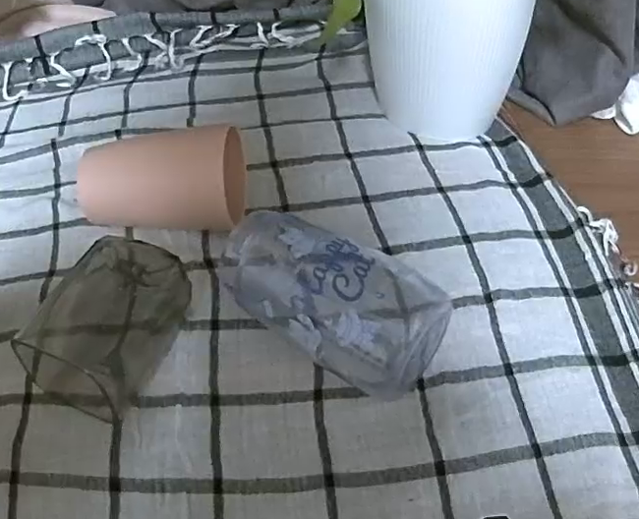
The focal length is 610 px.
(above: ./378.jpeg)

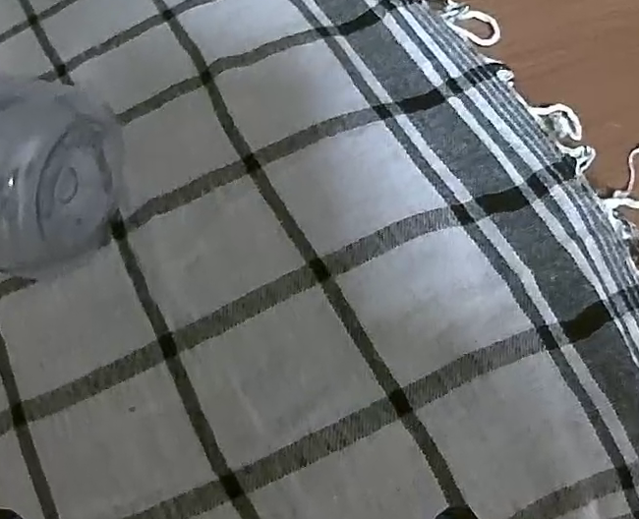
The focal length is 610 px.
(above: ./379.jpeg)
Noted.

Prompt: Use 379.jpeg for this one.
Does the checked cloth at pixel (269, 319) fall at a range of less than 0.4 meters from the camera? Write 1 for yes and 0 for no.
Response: 1

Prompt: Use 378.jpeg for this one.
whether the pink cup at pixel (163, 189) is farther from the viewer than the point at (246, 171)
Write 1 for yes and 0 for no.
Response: 0

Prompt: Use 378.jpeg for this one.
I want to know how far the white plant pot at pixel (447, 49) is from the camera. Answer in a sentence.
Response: Along the camera's viewing axis, the white plant pot at pixel (447, 49) is 0.434 meters out.

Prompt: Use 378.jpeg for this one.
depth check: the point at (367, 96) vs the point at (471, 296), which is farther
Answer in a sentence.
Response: Comparing the point at (471, 296) and the point at (367, 96), the more distant object is the point at (367, 96).

